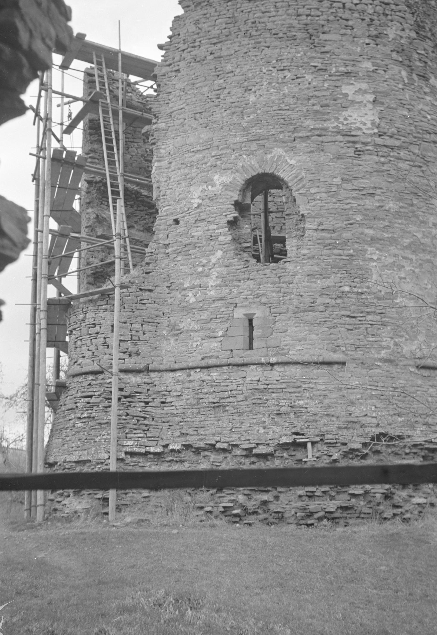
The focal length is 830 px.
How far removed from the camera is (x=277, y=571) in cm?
939

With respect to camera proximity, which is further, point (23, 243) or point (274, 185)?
point (274, 185)

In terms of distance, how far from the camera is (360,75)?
44.4 ft

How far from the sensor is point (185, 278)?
43.3 ft

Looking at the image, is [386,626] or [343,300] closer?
[386,626]

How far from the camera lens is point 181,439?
12.5 m

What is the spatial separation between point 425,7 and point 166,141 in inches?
201

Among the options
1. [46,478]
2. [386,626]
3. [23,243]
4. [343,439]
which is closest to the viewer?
[46,478]

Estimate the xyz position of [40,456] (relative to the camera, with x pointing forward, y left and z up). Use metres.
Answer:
(12.85, 2.75, -2.14)

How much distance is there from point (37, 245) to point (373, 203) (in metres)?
6.25

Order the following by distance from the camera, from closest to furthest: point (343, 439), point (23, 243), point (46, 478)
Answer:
point (46, 478) → point (23, 243) → point (343, 439)

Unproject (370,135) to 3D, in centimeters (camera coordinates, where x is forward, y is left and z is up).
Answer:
(1338, -246, 295)

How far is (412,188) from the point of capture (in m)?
13.4

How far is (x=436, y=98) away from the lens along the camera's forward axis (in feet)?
46.1

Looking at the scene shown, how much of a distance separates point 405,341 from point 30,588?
6.79 metres

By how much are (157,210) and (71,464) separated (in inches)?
197

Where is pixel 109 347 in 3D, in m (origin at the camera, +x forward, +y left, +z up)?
(13.18, 1.73, -0.48)

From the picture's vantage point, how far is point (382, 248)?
1297cm

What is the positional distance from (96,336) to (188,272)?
5.97ft

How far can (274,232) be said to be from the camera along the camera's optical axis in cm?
1725

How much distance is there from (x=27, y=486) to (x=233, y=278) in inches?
365

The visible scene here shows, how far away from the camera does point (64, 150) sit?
16.3 m

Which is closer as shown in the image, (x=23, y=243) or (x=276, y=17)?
(x=23, y=243)
